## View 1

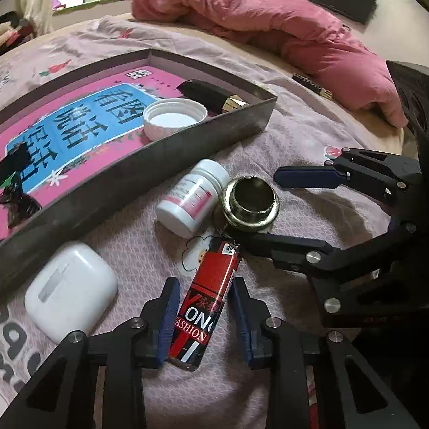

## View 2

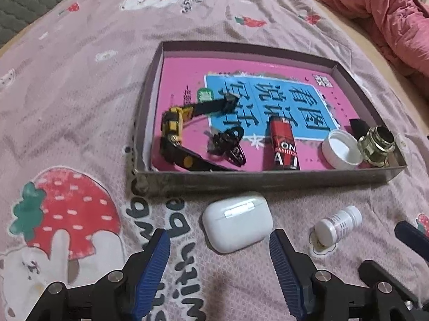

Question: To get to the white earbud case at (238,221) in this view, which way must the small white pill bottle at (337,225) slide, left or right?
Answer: Left

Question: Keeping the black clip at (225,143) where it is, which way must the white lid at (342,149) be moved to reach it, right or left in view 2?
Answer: Left

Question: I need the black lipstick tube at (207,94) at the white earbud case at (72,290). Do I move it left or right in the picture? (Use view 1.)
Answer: Left

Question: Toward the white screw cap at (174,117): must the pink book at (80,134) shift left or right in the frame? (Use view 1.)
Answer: Right

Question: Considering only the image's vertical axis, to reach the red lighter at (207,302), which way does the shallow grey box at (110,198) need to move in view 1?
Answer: Down

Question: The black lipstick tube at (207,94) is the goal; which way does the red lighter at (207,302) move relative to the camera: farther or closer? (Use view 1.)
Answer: Farther

